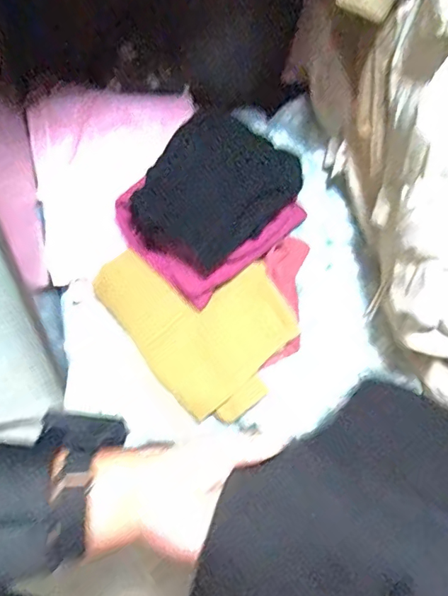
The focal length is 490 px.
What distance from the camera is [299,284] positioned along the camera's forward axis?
100.5cm

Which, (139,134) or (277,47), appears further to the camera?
(277,47)

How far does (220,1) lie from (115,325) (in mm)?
696

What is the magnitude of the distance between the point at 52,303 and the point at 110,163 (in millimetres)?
309

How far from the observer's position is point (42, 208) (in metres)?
0.946

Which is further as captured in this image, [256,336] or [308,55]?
[308,55]

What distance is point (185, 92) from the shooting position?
1027 millimetres

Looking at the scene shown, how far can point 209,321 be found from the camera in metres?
0.883

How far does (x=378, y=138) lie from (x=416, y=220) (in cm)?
21.9

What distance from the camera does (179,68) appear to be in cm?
105.9

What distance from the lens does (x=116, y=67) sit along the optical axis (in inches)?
38.27

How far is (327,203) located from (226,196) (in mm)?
314

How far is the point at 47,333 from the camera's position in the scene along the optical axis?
3.118 feet

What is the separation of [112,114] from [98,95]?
43 mm

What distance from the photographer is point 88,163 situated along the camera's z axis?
3.206 ft

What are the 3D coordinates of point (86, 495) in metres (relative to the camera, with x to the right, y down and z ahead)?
(-0.097, 0.140, 0.344)

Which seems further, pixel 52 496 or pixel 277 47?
pixel 277 47

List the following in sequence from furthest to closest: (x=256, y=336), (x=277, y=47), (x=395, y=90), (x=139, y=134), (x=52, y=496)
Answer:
1. (x=277, y=47)
2. (x=139, y=134)
3. (x=256, y=336)
4. (x=395, y=90)
5. (x=52, y=496)

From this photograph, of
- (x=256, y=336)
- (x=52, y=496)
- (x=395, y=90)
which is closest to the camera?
(x=52, y=496)

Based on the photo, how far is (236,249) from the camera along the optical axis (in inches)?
32.12

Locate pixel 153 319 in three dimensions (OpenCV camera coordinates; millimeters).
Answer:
(-130, 40, 891)

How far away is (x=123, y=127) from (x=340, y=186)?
0.466 m

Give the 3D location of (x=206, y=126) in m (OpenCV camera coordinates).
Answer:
(-0.029, -0.284, 0.800)
